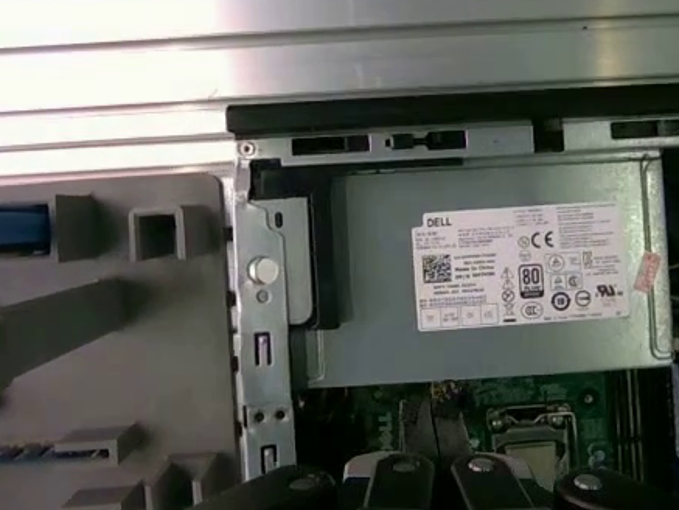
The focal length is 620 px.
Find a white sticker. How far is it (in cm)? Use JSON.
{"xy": [547, 261], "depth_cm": 22.2}
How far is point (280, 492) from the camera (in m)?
0.10
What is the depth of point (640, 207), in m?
0.22
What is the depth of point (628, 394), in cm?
35.8
